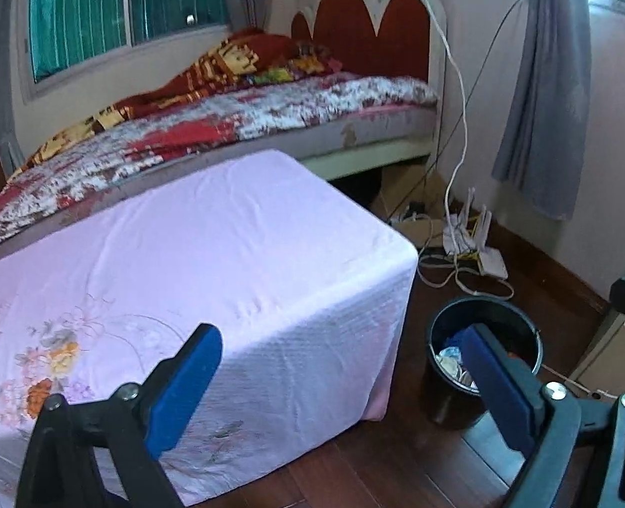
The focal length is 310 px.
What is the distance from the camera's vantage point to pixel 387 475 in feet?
1.68

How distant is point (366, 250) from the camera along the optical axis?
1.342ft

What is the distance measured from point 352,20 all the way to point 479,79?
0.80 meters

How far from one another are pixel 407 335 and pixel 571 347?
542 millimetres

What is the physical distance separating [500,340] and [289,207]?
1.778 ft

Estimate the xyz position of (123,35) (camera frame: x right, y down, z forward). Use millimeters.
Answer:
(-1359, -1462, 1400)

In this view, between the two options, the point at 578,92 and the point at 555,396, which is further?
the point at 578,92

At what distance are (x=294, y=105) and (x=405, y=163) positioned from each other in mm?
550

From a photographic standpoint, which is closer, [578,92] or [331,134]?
[578,92]

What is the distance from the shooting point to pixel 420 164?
3.893 ft

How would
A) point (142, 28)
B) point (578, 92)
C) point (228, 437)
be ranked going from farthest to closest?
point (142, 28)
point (578, 92)
point (228, 437)

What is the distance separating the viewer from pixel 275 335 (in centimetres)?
33.7

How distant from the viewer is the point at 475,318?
593mm

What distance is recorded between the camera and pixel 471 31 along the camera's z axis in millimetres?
779

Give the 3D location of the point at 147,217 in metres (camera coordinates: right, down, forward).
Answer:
(-0.341, -0.070, 0.563)

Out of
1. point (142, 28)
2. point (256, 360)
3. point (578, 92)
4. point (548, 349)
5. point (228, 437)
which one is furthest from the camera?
point (142, 28)

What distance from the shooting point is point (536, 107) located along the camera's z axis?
0.59 metres

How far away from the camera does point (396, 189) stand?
121.8 cm

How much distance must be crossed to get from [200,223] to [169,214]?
0.10 m

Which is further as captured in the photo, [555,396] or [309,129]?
[309,129]

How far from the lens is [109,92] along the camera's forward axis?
153.4 cm

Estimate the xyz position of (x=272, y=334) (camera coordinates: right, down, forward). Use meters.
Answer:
(-0.045, 0.090, 0.336)

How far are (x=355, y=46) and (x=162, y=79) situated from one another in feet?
4.36
